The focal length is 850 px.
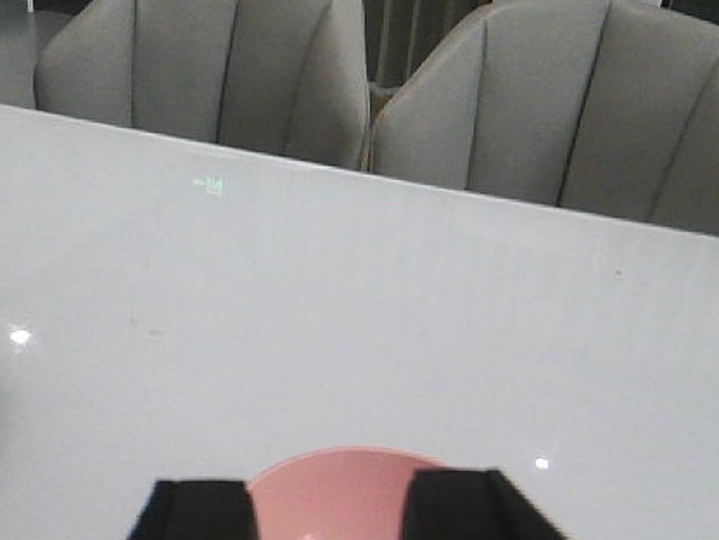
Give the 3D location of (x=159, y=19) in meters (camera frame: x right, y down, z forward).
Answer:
(-0.286, -0.357, 1.224)

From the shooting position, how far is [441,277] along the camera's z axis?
717mm

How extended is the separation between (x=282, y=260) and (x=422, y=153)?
0.455 meters

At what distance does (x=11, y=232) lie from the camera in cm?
71.2

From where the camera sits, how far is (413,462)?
15.67 inches

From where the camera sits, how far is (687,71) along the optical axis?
107.6 centimetres

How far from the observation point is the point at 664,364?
2.041ft

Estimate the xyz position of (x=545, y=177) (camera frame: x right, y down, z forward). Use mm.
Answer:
(247, -123, 1160)

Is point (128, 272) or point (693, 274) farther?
point (693, 274)

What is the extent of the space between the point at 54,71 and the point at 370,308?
738mm

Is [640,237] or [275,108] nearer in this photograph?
[640,237]

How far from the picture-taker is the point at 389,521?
39.8cm

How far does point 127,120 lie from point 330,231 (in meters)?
0.588

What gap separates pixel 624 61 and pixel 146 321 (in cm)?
76.7

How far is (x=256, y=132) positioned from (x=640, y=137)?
1.692ft

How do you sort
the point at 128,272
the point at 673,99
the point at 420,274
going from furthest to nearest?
the point at 673,99 → the point at 420,274 → the point at 128,272

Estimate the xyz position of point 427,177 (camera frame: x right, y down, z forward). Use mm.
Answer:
(89, -121, 1133)

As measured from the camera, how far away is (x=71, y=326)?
58.5 centimetres

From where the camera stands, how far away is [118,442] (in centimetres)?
47.7

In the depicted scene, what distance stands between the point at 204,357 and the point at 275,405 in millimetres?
71

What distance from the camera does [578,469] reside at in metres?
0.501

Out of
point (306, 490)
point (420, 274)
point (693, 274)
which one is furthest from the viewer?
point (693, 274)

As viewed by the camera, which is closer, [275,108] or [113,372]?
[113,372]
